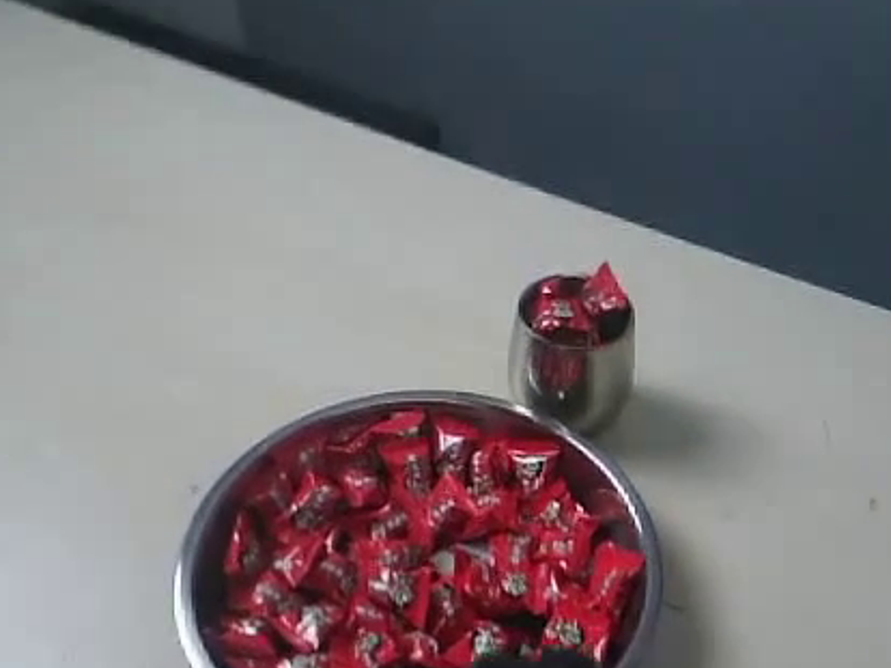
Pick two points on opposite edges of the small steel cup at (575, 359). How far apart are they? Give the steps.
Actual span ≈ 7.3 cm
Edge pixels: (513, 335), (631, 381)
Apparent span = √((631 − 513)² + (381 − 335)²) = 127 px
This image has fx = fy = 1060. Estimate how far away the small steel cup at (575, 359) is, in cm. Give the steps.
Distance = focal length × actual span / apparent span = 1060 × 7.3 / 127 = 60.9 cm
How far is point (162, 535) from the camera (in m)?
0.564
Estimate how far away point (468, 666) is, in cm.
49.1
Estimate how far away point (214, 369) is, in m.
0.654
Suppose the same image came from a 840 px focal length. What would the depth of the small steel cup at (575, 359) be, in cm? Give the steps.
Distance = focal length × actual span / apparent span = 840 × 7.3 / 127 = 48.3 cm
